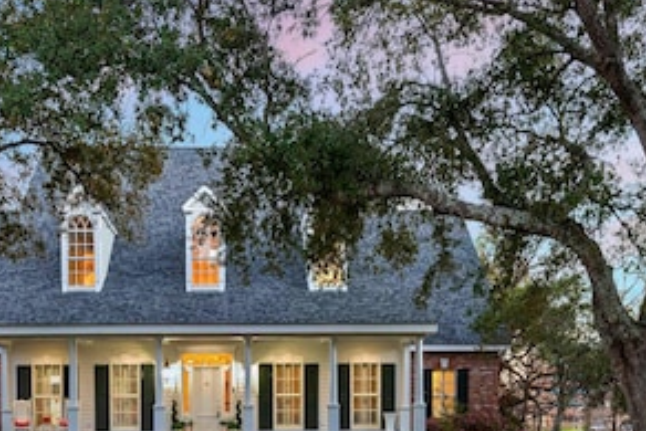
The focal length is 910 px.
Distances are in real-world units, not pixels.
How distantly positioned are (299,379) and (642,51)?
497 inches

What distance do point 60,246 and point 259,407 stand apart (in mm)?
6579

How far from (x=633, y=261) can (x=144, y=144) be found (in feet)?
28.0

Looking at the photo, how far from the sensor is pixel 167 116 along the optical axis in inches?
538

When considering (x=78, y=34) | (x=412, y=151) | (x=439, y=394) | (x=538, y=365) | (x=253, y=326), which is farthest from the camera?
(x=538, y=365)

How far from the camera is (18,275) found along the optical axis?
2272 centimetres

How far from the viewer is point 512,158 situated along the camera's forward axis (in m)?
15.2

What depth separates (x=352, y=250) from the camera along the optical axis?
1690 cm

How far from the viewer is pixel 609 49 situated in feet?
43.9

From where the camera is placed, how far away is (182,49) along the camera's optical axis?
1266cm

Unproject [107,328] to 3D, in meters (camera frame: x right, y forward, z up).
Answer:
(-5.06, 20.94, -2.64)

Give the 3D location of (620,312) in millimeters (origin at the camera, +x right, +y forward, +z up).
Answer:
(4511, 14113, -1488)

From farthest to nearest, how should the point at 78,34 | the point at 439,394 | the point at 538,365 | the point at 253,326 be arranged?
the point at 538,365 → the point at 439,394 → the point at 253,326 → the point at 78,34

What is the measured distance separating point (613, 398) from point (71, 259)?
16.5m

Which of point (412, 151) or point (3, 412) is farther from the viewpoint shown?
point (3, 412)

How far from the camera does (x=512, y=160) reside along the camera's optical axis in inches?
599

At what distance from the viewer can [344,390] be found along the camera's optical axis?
2356 cm

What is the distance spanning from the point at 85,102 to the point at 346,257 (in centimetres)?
549

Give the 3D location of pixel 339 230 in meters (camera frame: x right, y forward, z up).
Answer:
(0.25, 14.61, -0.25)

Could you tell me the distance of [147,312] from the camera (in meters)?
21.5

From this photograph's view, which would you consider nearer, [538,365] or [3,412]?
[3,412]

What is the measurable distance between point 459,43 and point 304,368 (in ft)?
35.3
